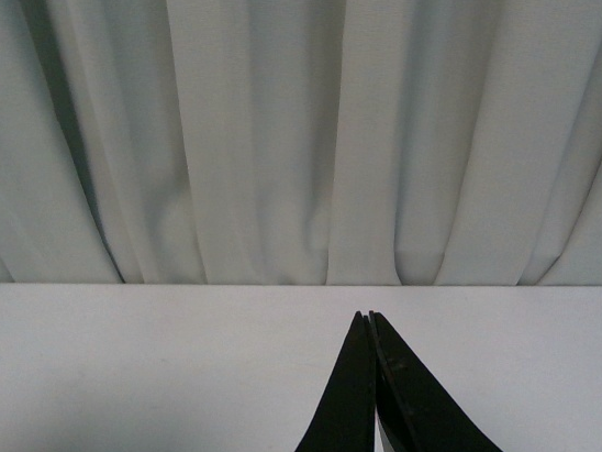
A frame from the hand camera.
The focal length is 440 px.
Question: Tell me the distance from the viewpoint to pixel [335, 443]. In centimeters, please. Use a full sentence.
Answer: The estimated depth of pixel [335, 443] from the camera is 6.3 cm.

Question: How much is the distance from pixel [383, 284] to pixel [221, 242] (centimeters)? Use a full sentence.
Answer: Between pixel [383, 284] and pixel [221, 242], the distance is 19.9 cm.

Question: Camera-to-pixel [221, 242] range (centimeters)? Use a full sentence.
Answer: Relative to the camera, pixel [221, 242] sits at a depth of 49.3 cm.

